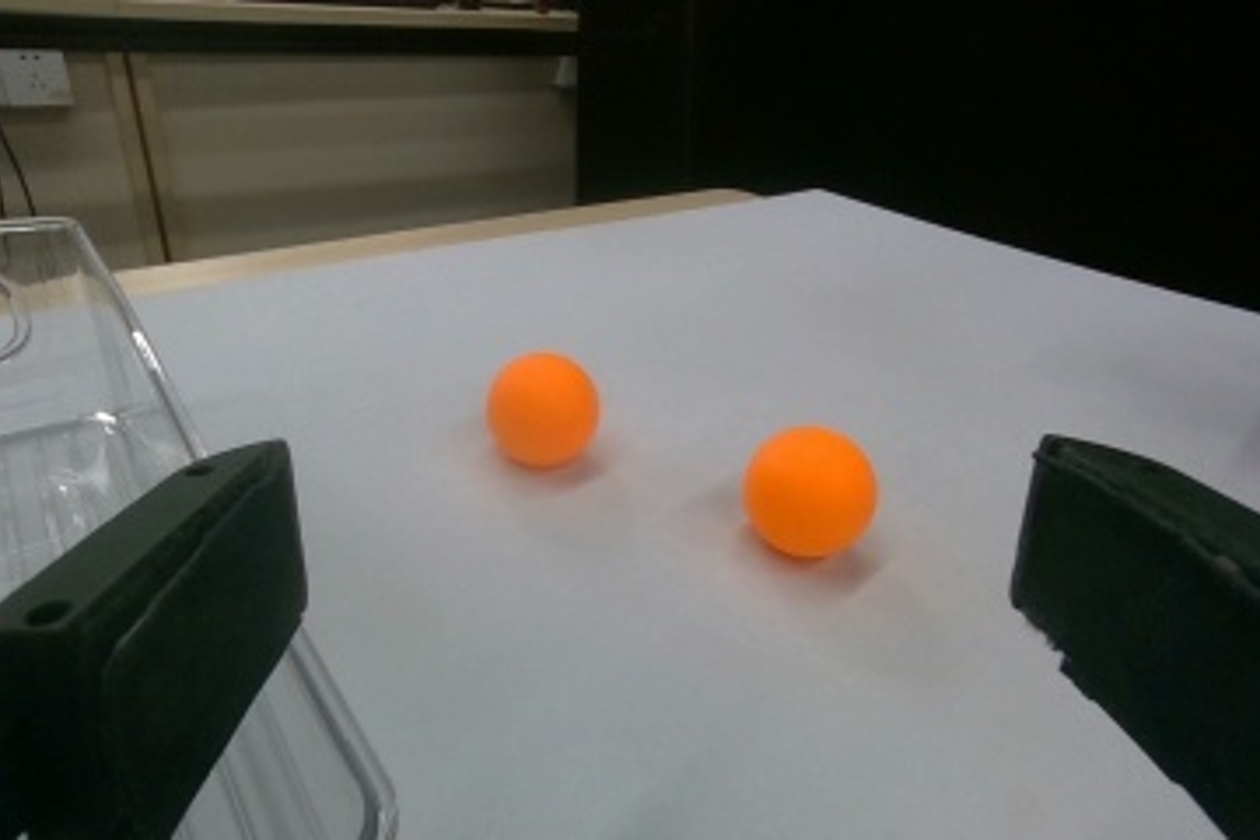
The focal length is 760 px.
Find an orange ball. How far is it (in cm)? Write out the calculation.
Location: (810, 484)
Opposite edges: (743, 493), (876, 493)
Span in the image = 876 − 743 = 133 px
Real span ≈ 3.8 cm
Depth = focal length × real span / span in the image = 760 × 3.8 / 133 = 21.7 cm
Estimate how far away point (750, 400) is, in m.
0.33
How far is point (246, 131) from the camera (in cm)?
139.0
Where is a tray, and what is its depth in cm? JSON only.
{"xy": [15, 428], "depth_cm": 26.6}
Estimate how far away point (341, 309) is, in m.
0.38
